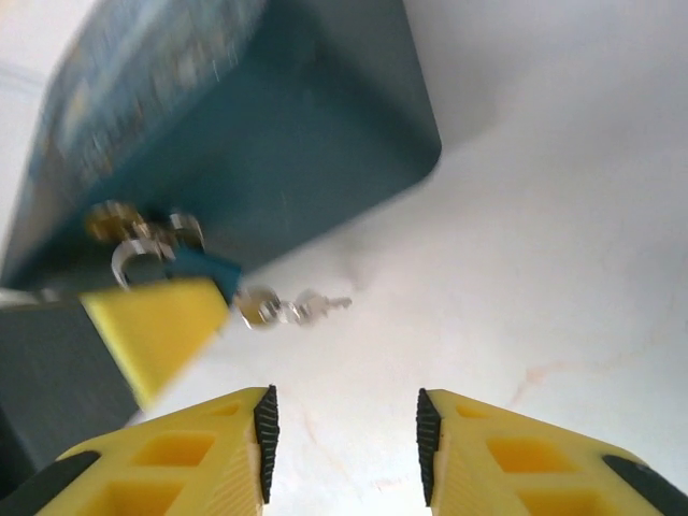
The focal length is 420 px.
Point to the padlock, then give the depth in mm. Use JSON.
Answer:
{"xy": [203, 270], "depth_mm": 141}

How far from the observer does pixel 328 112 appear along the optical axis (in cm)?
10.8

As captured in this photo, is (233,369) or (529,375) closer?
(529,375)

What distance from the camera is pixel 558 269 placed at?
13.9cm

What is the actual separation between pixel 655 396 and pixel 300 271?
14.4 cm

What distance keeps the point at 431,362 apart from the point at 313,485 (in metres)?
0.088

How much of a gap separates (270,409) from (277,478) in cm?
14.3

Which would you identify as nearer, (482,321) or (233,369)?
(482,321)

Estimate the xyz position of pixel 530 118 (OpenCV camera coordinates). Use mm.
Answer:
(66, -48, 146)

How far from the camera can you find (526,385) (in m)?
0.143

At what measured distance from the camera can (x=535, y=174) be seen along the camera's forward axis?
0.473 feet

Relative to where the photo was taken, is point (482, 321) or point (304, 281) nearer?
point (482, 321)

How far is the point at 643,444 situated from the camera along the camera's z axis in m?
0.123

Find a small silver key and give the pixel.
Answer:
(317, 305)

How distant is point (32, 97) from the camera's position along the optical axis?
0.457 m

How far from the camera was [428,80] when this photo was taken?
0.558 feet

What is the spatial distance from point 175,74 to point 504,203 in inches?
4.45

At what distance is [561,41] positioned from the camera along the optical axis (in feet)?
0.462

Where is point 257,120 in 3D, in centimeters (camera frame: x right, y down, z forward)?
(-2.1, -3.4, 10.6)
